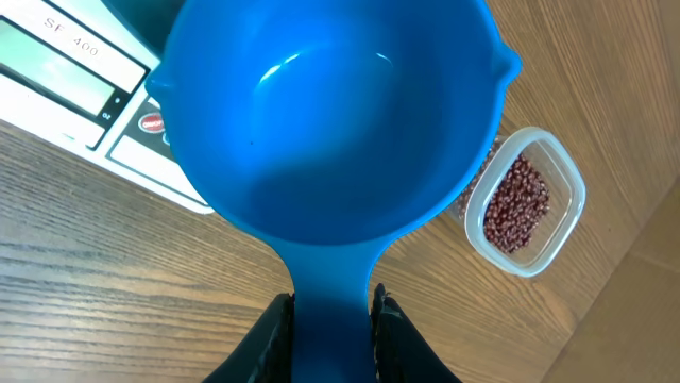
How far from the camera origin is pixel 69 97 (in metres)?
0.175

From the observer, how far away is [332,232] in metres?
0.098

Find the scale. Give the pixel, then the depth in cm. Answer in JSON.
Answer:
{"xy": [64, 73], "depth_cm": 17.0}

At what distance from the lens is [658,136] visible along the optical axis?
56.7 cm

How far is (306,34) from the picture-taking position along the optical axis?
12.5 cm

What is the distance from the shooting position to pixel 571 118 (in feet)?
1.402

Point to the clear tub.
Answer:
[575,197]

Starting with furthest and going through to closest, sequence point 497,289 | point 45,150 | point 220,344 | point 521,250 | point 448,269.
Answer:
point 497,289, point 448,269, point 521,250, point 220,344, point 45,150

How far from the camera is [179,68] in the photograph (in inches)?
3.65

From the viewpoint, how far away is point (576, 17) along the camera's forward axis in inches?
14.54

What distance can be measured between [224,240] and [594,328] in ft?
2.390

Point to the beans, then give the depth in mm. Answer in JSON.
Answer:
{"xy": [519, 202], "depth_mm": 340}

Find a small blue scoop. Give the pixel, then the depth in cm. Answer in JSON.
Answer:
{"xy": [330, 117], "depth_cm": 12.7}

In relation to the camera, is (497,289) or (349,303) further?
(497,289)

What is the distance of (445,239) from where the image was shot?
38.5 cm

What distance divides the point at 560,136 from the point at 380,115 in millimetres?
402

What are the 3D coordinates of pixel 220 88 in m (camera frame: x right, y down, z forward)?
(-0.039, -0.033, 0.111)

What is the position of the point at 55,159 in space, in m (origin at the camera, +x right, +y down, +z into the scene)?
(-0.162, -0.019, 0.194)

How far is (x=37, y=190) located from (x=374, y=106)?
20.0cm

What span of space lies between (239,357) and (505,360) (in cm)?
62.8

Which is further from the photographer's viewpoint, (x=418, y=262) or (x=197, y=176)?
(x=418, y=262)
